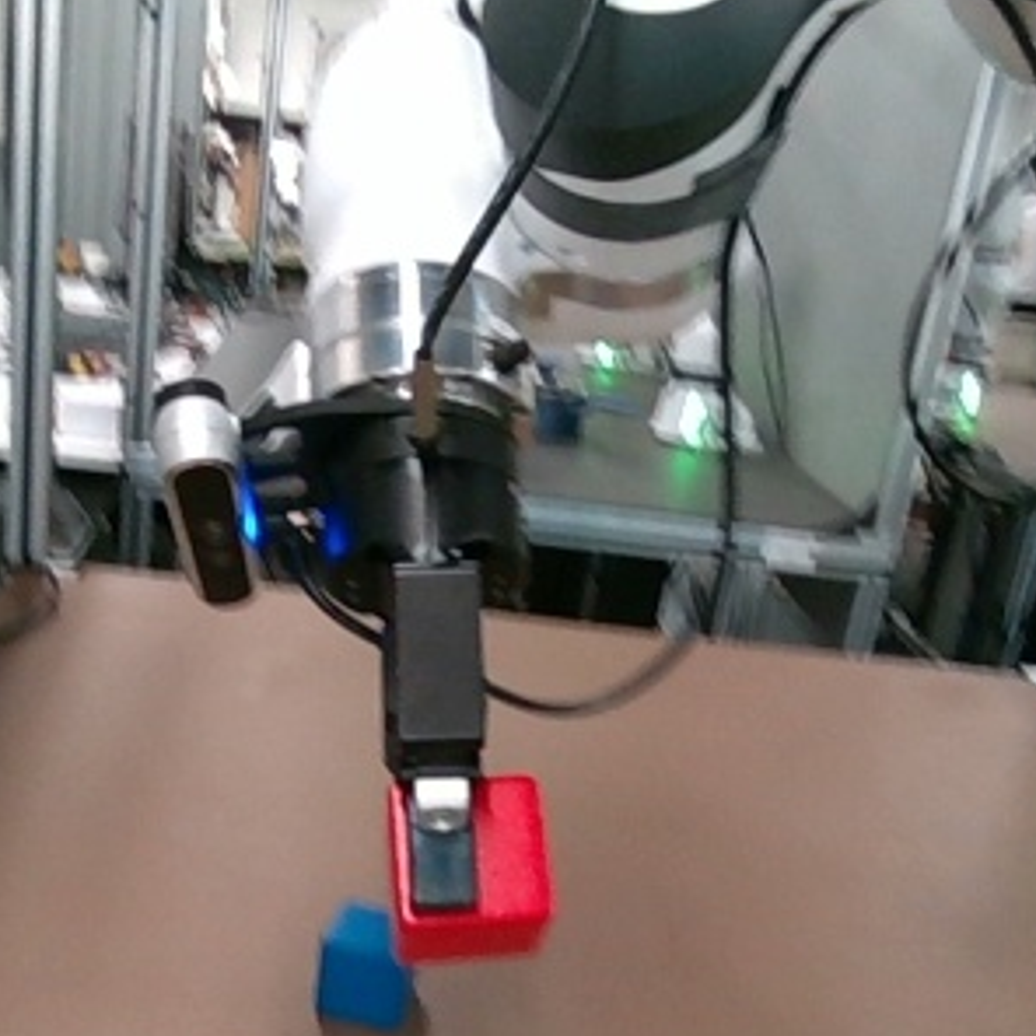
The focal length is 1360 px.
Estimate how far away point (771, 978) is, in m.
0.885
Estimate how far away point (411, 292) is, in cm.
47.4
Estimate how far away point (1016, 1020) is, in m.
0.876
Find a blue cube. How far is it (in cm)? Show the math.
Position in the image: (365, 967)
Endpoints: (365, 904), (365, 1027)
Apparent span = 1027 - 904 = 123 px
Actual span: about 6.9 cm
Distance = focal length * actual span / apparent span = 1360 * 6.9 / 123 = 76.3 cm
